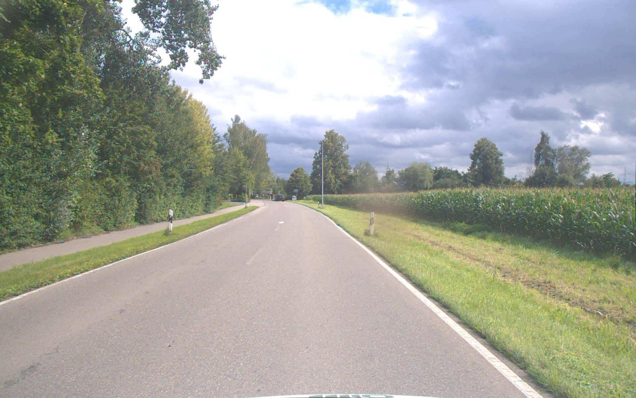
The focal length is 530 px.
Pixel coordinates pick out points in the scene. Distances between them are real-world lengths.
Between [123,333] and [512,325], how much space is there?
449 cm

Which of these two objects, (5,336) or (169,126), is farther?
(169,126)

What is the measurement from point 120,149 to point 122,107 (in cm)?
252

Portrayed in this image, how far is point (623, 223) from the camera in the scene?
48.5ft

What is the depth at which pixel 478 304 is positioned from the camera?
7.38 meters

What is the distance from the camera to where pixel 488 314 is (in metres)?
6.79

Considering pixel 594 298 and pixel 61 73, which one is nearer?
pixel 594 298

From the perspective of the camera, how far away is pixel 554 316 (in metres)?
7.61

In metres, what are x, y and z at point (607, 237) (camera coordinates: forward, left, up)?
(15.86, -8.43, -1.19)

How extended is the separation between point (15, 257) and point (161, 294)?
1017 cm

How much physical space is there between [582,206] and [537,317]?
11.3 metres

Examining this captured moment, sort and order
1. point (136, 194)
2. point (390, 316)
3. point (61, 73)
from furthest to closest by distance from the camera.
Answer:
point (136, 194) > point (61, 73) > point (390, 316)

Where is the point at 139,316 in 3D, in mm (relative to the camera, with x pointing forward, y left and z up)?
(6841, 2348, -1468)

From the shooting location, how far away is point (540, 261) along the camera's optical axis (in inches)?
575

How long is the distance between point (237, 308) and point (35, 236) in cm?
1491

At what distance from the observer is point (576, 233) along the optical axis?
17639 millimetres

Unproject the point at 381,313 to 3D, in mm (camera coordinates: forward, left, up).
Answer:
(7035, -762, -1479)

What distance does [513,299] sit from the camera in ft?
27.5

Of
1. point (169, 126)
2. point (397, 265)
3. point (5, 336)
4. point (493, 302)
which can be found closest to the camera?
point (5, 336)

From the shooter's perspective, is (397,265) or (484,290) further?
(397,265)

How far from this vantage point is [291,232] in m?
23.1

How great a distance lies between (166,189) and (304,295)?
2961 centimetres

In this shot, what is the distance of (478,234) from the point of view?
23492 millimetres
